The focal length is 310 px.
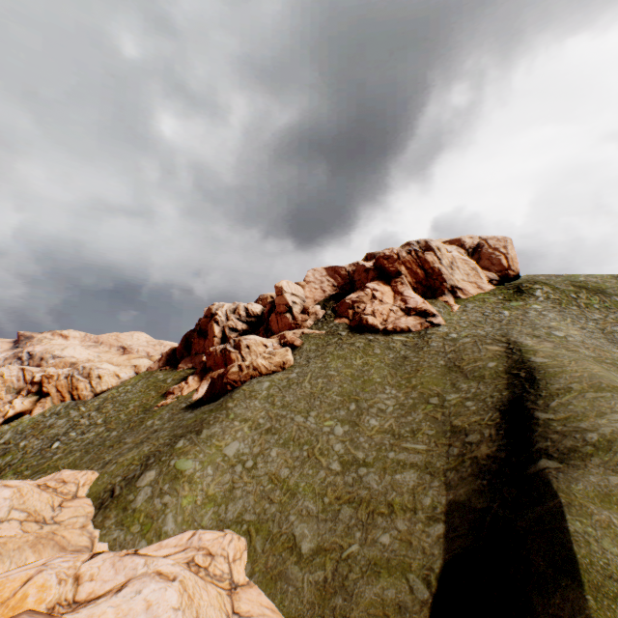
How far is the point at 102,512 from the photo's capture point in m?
20.8

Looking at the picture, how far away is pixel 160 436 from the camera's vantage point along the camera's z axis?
2959 centimetres

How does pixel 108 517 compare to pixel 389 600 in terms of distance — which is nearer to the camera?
pixel 389 600

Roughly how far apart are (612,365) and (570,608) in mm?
25964

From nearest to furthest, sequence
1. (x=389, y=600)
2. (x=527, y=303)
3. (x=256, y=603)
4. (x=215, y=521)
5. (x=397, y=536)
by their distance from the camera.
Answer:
1. (x=389, y=600)
2. (x=256, y=603)
3. (x=397, y=536)
4. (x=215, y=521)
5. (x=527, y=303)

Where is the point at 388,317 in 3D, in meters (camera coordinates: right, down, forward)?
(11.30, 1.16, 43.84)

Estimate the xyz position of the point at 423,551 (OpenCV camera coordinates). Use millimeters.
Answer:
(5453, 11574, 14727)

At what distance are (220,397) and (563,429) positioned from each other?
3038 cm

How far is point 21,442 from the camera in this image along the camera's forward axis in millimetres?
41969

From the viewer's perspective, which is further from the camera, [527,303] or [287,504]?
[527,303]

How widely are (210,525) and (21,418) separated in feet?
158

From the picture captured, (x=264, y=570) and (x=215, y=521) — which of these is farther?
(x=215, y=521)

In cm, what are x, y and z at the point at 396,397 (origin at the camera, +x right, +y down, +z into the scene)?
(814, 823, 2877)

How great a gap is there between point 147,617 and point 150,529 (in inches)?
378

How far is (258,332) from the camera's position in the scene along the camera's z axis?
5600 centimetres

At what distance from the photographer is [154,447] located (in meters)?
27.5

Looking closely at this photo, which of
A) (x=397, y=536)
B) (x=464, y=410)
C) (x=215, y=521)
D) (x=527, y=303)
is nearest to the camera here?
(x=397, y=536)

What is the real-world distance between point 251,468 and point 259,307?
4096cm

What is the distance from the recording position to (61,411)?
48.3 meters

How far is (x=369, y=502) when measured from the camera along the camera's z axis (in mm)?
18547

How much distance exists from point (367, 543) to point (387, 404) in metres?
13.1

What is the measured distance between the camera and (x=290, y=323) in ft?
167

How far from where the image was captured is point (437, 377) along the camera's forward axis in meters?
30.0
